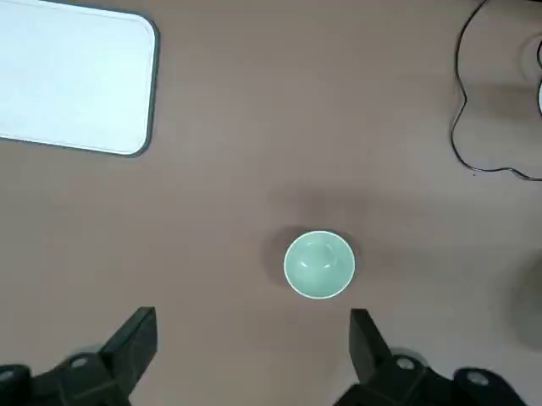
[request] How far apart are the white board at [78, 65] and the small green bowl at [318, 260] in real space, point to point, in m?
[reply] 0.546 meters
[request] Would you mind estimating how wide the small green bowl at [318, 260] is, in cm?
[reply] 12.1 centimeters
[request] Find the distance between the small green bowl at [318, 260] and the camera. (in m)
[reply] 0.594 meters
